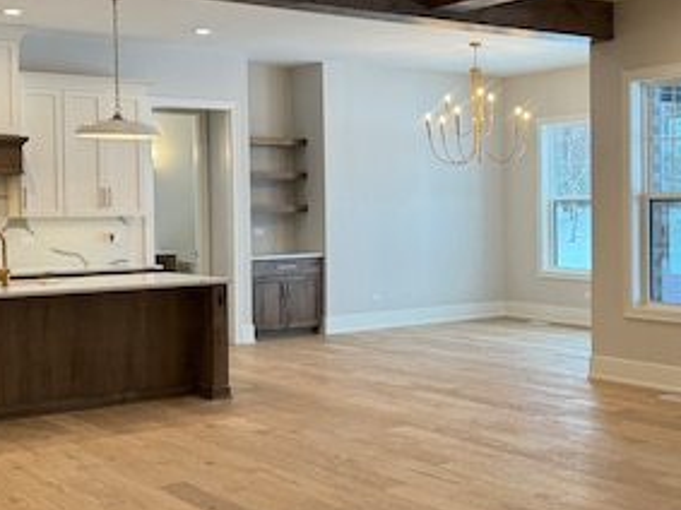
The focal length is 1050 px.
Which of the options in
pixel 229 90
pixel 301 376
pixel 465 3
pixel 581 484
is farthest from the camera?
pixel 229 90

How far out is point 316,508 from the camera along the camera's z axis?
4.80 metres

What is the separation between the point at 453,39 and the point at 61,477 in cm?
537

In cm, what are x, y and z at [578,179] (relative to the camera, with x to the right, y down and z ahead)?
(262, -84, 1135)

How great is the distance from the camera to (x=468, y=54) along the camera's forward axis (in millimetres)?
10256

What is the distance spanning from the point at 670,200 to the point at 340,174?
14.8 ft

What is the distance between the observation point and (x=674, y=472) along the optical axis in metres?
5.07

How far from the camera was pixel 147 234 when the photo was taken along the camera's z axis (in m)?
10.1

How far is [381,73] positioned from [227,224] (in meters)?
2.35

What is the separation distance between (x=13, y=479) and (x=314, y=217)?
19.7ft

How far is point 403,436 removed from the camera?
6154mm

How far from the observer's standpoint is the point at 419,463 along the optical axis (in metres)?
5.51

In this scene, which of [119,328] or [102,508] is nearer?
[102,508]

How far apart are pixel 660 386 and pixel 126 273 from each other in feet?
14.0

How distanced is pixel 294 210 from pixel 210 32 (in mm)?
2623

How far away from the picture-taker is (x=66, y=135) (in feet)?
31.3

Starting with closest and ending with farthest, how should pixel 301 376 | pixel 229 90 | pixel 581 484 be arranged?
1. pixel 581 484
2. pixel 301 376
3. pixel 229 90

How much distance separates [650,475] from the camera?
5.06m

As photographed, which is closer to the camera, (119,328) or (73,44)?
(119,328)

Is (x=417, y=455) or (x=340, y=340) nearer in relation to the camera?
(x=417, y=455)

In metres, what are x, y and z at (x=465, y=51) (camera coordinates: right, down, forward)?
(1.21, -1.97, 10.10)

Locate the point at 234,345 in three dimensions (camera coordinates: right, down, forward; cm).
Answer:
(-100, 87, 1051)

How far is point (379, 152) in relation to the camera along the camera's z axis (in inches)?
449
